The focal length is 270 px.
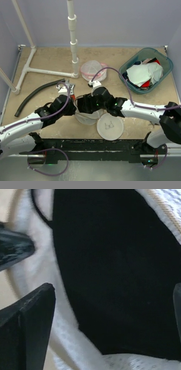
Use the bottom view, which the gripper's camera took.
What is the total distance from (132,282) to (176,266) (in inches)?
1.15

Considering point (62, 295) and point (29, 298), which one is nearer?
point (29, 298)

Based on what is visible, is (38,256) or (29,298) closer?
(29,298)

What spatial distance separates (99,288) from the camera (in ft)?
0.584

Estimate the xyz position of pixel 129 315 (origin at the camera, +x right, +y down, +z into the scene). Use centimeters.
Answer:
(2.5, 2.3, 17.4)

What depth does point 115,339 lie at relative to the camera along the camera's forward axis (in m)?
0.181

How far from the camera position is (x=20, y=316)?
0.339 ft

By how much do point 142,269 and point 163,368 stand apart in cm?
6.1

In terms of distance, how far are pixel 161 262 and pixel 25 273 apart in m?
0.092

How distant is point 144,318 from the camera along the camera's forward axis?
0.170 metres

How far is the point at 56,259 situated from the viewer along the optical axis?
0.600 feet

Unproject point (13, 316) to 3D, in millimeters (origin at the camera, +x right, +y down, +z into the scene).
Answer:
(-27, 13, 101)

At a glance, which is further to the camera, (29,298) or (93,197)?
(93,197)

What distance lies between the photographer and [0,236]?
0.159m

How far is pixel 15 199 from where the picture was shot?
160mm

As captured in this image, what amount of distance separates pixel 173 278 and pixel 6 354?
3.97 inches

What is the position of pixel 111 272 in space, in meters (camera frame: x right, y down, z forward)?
(0.013, -0.005, 0.170)

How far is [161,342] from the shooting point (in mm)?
167

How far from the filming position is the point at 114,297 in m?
0.175

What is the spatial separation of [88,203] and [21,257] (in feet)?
0.187

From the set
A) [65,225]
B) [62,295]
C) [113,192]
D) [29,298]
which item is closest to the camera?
[29,298]

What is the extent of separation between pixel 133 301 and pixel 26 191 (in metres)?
0.092

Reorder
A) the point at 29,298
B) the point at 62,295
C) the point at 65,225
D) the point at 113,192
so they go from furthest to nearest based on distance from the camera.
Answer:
the point at 62,295, the point at 65,225, the point at 113,192, the point at 29,298
